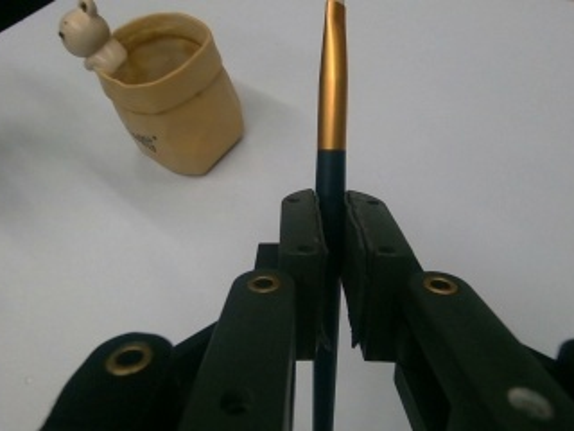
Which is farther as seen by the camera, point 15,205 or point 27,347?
point 15,205

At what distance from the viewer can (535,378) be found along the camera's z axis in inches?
1.93

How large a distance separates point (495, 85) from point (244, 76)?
0.620ft

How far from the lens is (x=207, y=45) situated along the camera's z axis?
0.216 metres

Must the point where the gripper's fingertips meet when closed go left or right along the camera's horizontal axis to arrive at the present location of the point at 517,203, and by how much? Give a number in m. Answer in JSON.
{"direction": "right", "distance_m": 0.115}

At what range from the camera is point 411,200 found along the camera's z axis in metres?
0.225

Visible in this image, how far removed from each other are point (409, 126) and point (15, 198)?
0.287 metres

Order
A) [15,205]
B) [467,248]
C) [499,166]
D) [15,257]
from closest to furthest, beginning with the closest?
[467,248] → [499,166] → [15,257] → [15,205]

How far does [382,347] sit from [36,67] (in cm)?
44.8

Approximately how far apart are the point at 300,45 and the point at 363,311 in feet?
0.988

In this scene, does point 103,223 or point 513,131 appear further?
point 103,223

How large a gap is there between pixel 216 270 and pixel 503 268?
0.153 m

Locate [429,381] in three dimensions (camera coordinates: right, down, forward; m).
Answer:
(0.024, 0.027, 0.063)

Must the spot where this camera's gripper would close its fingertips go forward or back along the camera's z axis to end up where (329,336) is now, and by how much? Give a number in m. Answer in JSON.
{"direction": "back", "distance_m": 0.021}

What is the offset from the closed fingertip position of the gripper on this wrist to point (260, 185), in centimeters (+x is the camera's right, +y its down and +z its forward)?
(-2.9, -2.6, 14.1)

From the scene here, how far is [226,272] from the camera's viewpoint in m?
0.223

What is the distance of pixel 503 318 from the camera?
0.179 m

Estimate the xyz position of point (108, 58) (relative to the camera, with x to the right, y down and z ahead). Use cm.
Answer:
(-10.2, -9.0, 22.5)

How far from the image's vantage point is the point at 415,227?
0.706ft

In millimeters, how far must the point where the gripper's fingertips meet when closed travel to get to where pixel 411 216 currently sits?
123

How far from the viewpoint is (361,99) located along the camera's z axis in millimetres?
280

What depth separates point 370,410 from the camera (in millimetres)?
170

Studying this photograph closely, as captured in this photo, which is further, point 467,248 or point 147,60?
point 147,60

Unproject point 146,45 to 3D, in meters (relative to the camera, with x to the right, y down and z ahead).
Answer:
(-0.092, -0.112, 0.258)

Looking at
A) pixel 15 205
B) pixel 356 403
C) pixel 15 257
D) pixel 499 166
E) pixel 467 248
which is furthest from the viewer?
pixel 15 205

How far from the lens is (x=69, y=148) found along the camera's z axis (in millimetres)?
312

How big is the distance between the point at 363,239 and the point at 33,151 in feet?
1.078
